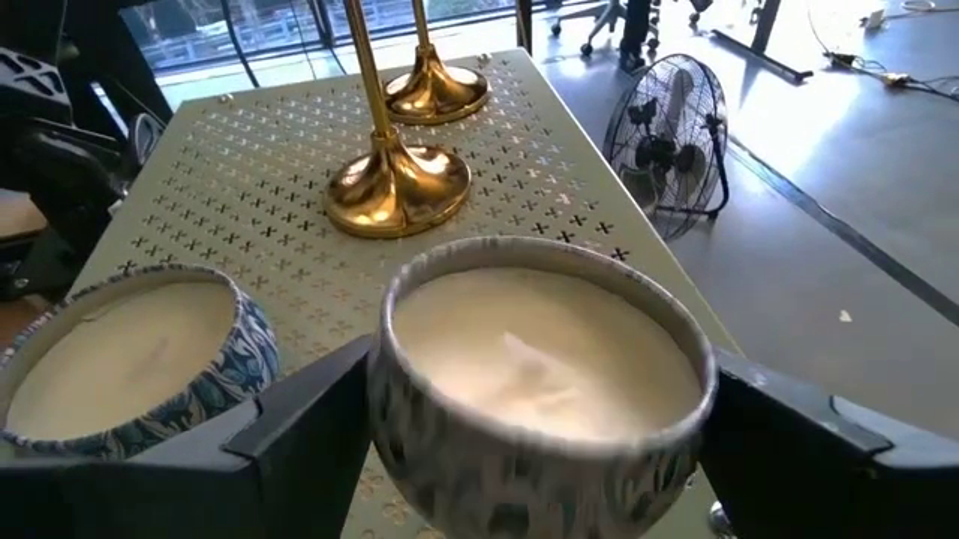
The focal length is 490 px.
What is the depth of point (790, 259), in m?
1.57
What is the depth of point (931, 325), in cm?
133.2
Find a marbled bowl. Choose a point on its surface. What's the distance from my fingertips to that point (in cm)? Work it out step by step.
Where the fingertips would meet: at (535, 352), depth ≈ 10.9 cm
Marbled bowl: at (498, 479), depth ≈ 7.0 cm
Forward = object depth - fingertip depth = 7.0 - 10.9 = -3.9 cm
Right of the fingertips ≈ -0.9 cm
Down from the fingertips ≈ 1.2 cm
Distance = sqrt(forward^2 + right^2 + down^2) = sqrt((-3.9)^2 + (-0.9)^2 + 1.2^2) = 4.2 cm
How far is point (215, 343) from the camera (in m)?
0.13
